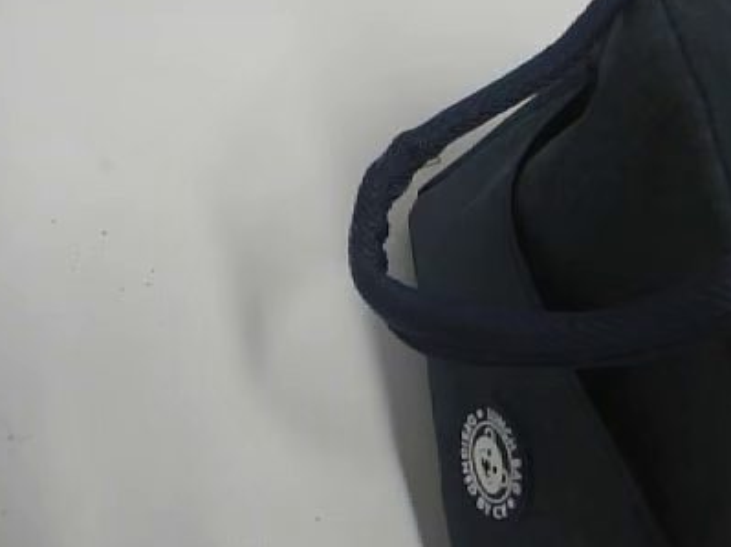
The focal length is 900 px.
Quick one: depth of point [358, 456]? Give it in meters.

0.341 m

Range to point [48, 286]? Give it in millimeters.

350 mm

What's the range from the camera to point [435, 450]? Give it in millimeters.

346 mm

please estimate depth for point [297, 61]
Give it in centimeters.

42.4 cm

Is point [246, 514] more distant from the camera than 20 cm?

yep

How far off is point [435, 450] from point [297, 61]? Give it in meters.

0.195 m

